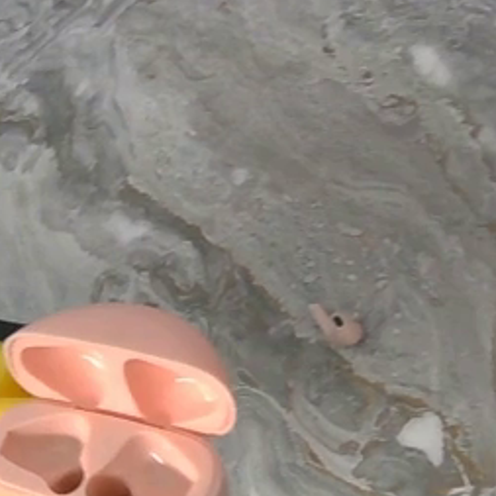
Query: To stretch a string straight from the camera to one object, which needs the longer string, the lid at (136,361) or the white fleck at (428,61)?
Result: the white fleck
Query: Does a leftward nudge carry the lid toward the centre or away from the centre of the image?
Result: away from the centre
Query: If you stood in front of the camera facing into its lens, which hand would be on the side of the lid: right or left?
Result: right
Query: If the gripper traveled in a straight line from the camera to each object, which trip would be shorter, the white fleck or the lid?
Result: the lid
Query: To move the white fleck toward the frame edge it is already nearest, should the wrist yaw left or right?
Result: left
